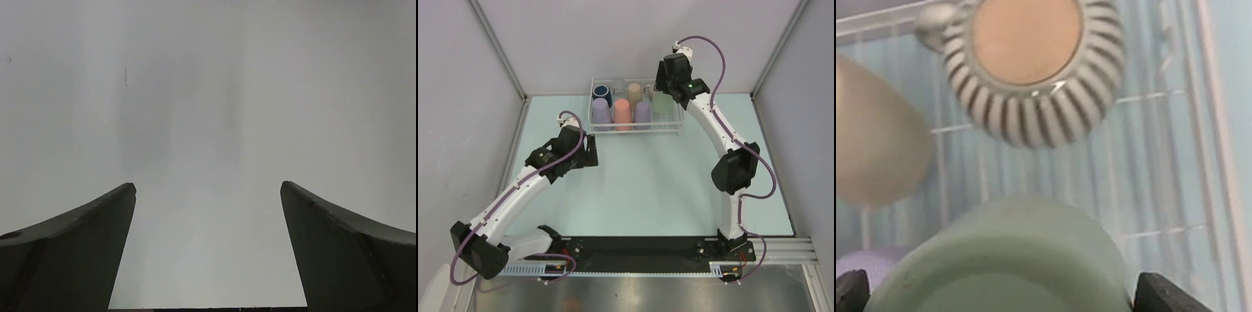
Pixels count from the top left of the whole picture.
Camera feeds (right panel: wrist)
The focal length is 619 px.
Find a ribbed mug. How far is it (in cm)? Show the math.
Pixel: (1030, 54)
Endpoints: (959, 100), (1112, 3)
Span in the image = √((1112 − 959)² + (100 − 3)²) = 181 px
True span ≈ 9.4 cm
Depth = focal length × true span ÷ span in the image = 619 × 9.4 ÷ 181 = 32.1 cm
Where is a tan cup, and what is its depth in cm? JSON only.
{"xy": [837, 125], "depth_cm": 30.0}
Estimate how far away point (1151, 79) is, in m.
0.412
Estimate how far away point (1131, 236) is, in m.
0.400
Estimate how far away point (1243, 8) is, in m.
0.415
